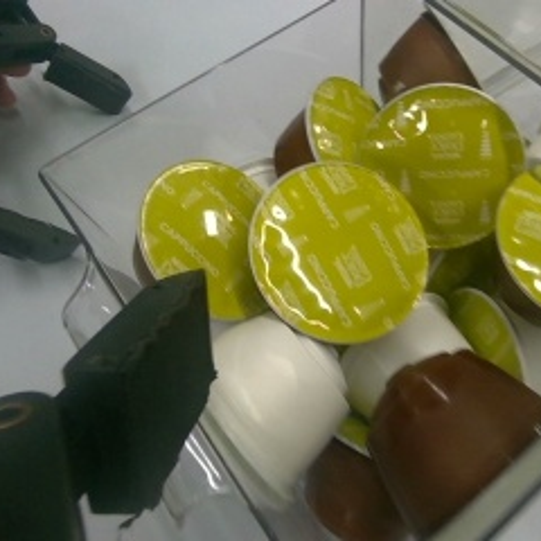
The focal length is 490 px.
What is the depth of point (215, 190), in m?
0.156
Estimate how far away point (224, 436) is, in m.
0.116
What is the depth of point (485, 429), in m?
0.106
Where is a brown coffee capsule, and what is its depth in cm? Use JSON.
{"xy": [460, 418], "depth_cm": 10.9}
